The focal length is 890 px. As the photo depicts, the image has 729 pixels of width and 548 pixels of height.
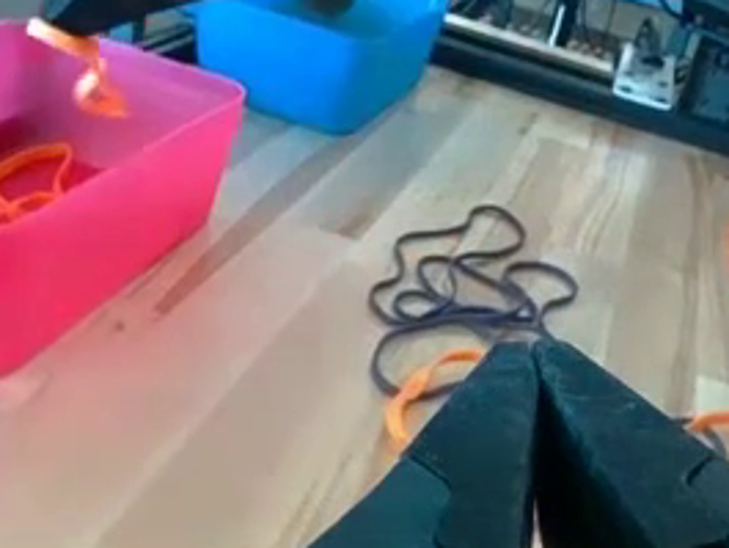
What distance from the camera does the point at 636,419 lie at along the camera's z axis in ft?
0.265

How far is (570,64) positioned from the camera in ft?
2.565

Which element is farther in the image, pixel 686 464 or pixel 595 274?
pixel 595 274

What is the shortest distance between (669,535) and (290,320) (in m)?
0.334

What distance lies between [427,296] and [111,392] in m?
0.156

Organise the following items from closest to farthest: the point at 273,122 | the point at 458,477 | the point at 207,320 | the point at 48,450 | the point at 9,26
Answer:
1. the point at 458,477
2. the point at 48,450
3. the point at 207,320
4. the point at 9,26
5. the point at 273,122

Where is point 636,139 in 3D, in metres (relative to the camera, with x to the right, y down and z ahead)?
(0.216, -0.107, 0.683)

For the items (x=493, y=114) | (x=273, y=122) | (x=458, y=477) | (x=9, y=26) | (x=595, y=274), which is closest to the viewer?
(x=458, y=477)

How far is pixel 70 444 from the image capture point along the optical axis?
307 millimetres

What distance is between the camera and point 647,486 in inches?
2.67

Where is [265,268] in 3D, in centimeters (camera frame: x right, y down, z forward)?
(-4.5, -0.3, 42.3)

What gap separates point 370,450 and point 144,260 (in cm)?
13.7

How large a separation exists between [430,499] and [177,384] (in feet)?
0.938

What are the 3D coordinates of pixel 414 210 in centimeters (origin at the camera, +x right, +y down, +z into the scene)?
(2.9, -3.6, 50.3)

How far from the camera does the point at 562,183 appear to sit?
58.0cm

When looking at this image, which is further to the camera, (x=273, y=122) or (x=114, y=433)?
(x=273, y=122)

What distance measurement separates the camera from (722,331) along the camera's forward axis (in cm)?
44.8

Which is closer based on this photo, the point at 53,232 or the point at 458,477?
the point at 458,477

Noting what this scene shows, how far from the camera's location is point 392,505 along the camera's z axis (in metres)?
0.067

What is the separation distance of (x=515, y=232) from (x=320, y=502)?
244mm

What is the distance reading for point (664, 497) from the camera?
0.066 m

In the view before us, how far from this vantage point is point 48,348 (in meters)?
0.346

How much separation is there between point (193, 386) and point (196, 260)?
3.60 inches
